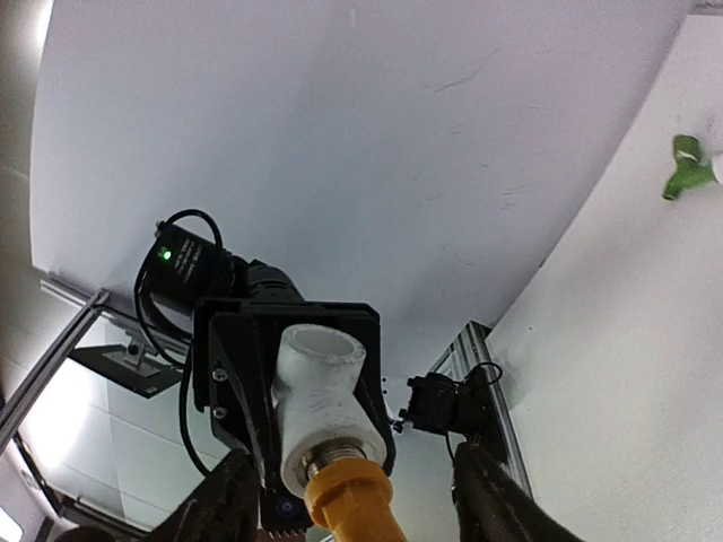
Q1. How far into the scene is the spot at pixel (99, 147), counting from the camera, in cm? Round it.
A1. around 56 cm

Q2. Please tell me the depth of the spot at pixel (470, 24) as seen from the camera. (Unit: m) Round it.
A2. around 0.45 m

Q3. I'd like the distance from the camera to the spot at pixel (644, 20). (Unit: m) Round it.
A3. around 0.40 m

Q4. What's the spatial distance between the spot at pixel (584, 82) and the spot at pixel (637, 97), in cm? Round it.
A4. around 11 cm

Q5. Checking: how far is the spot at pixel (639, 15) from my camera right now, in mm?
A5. around 399 mm

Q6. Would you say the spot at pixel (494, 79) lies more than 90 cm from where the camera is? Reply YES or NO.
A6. NO

